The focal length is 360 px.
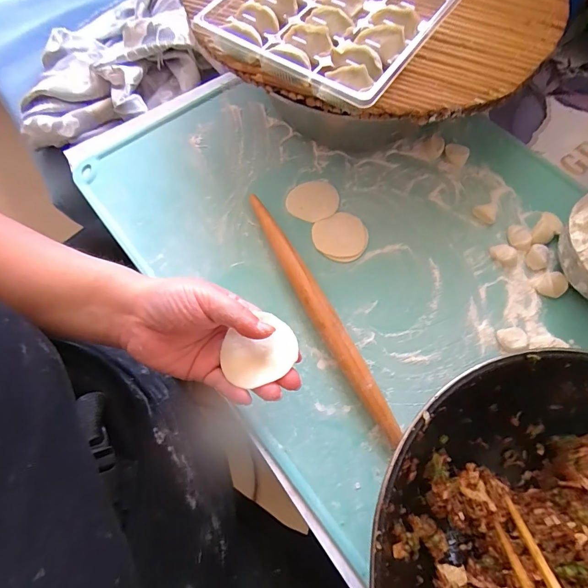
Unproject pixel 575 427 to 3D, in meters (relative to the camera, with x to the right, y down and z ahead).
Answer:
(0.252, 0.119, 0.324)

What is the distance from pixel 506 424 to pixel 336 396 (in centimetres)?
15.6

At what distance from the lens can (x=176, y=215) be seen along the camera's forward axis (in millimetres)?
448

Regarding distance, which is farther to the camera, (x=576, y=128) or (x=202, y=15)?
(x=576, y=128)

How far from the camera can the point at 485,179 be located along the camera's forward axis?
1.503 ft

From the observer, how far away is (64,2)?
86.8 centimetres

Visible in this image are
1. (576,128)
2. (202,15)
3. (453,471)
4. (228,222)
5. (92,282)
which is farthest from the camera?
(576,128)

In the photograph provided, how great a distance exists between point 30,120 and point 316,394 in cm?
70.9

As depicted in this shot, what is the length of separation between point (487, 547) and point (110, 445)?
0.308 metres

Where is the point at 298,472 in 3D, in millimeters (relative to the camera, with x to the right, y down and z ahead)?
(4, 163, 337)

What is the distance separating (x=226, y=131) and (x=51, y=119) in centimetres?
38.4

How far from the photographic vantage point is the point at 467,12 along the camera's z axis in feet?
1.309

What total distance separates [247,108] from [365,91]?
256 mm

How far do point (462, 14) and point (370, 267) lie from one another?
300 mm

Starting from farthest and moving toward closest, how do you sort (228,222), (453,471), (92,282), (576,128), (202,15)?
1. (576,128)
2. (228,222)
3. (202,15)
4. (453,471)
5. (92,282)

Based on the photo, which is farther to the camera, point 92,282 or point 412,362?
point 412,362

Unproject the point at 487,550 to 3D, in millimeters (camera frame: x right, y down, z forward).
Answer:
(158, 209, 300)

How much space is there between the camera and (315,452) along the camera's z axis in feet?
1.129

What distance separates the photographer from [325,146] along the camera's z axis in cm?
47.7

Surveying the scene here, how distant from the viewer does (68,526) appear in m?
0.177

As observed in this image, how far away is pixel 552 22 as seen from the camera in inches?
15.68

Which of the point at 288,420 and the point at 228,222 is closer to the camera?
the point at 288,420

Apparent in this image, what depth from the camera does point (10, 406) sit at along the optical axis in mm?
182
